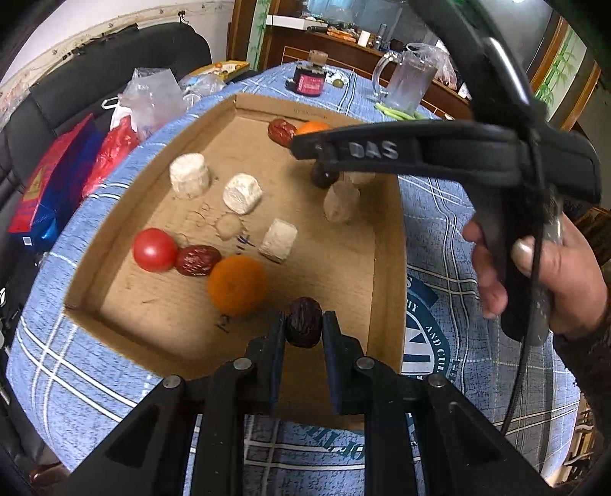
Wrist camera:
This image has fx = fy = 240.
i need the depth for the surface at (442, 356) 158mm
The surface at (372, 182) to the surface at (442, 356), how far? 191mm
What's the distance to the surface at (333, 280) from the camera position? 172mm
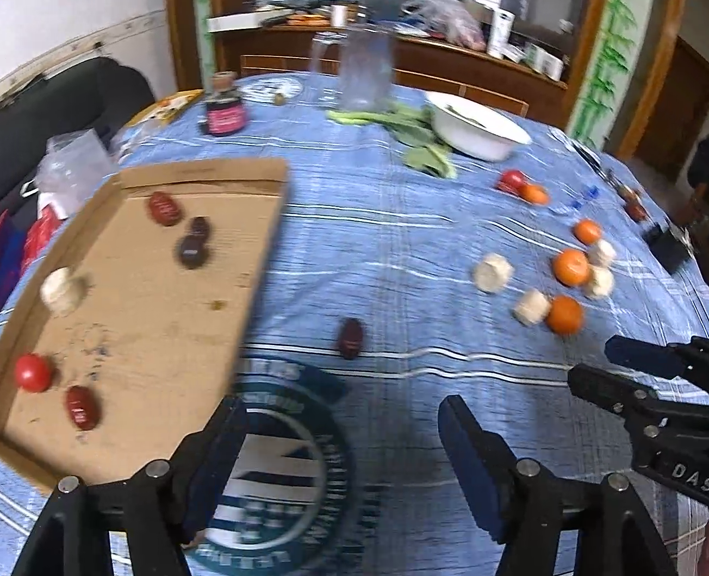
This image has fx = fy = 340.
i need the depth for the surface at (498, 68) 741mm
The surface at (437, 127) to the surface at (90, 464), how far? 495mm
What's the distance to the surface at (176, 54) from the camera position? 1009mm
